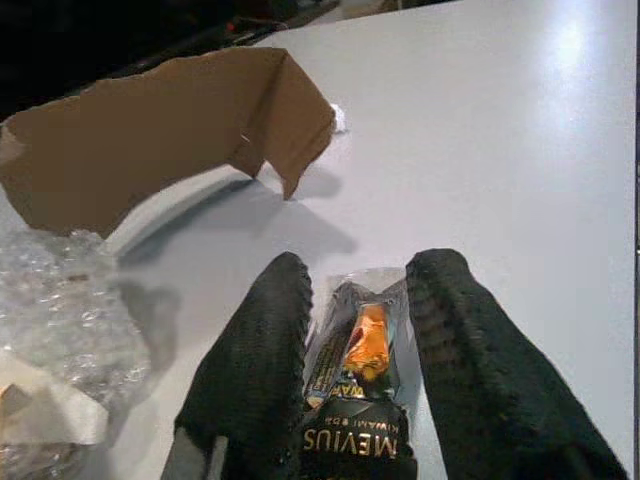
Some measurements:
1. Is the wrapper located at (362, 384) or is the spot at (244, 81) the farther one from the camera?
spot at (244, 81)
